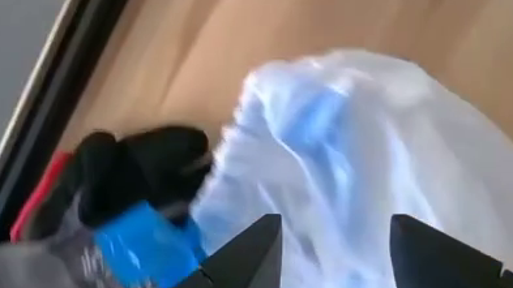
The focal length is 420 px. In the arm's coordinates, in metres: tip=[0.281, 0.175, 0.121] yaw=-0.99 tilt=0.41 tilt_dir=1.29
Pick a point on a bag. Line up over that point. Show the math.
Bag: pixel (354, 147)
Where the gripper would land: (359, 206)
Error right in the picture ≈ -0.002 m
Error up in the picture ≈ 0.021 m
Picture right, in the arm's axes = (cos(yaw), sin(yaw)) = (cos(-0.99), sin(-0.99)) = (0.549, -0.836)
Picture up, in the arm's axes = (-sin(yaw), cos(yaw)) = (0.836, 0.549)
Move = error right * picture right + error up * picture up = -0.002 * (0.549, -0.836) + 0.021 * (0.836, 0.549) = (0.016, 0.013) m
New position = tip + move = (0.281, 0.175) + (0.016, 0.013) = (0.297, 0.188) m
Distance to move = sqrt(0.016^2 + 0.013^2) = 0.021 m
Lined up already (within 0.02 m)? 0.021 >= 0.02, so no
